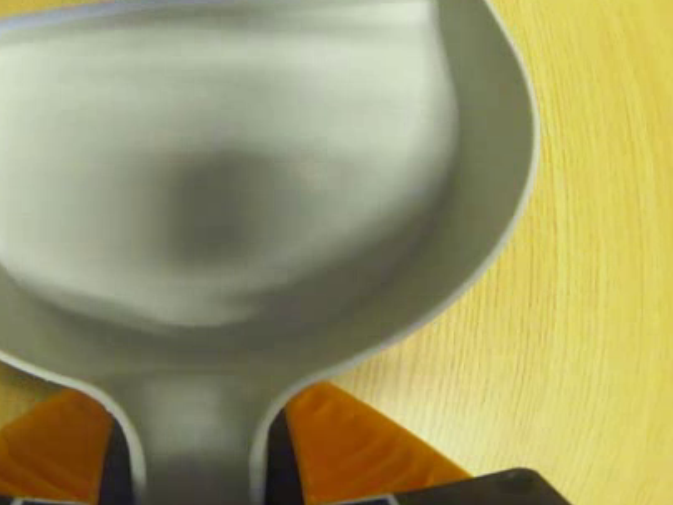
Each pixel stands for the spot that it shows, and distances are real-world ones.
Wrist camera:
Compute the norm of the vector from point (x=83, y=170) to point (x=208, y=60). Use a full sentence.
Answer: As the crow flies, point (x=83, y=170) to point (x=208, y=60) is 6.2 cm.
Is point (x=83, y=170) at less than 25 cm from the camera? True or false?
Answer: true
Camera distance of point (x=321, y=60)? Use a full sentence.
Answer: Seen from the camera, point (x=321, y=60) lies at a depth of 17.3 cm.
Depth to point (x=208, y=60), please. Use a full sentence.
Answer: In camera coordinates, point (x=208, y=60) has a depth of 16.8 cm.
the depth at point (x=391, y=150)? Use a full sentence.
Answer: The distance between the lens and point (x=391, y=150) is 17.6 cm.
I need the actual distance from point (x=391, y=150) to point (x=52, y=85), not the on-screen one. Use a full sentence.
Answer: The 3D distance between point (x=391, y=150) and point (x=52, y=85) comes to 12.3 cm.
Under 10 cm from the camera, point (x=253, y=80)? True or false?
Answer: false
